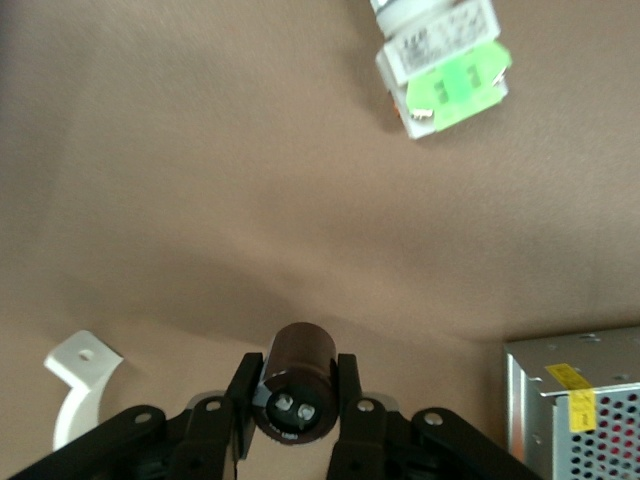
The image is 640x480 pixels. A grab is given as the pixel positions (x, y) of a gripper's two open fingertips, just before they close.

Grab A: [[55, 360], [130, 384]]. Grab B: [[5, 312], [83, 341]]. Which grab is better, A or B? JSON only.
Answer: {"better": "A", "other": "finger_hits_object"}

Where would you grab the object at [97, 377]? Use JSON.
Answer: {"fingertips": [[52, 395], [131, 362]]}

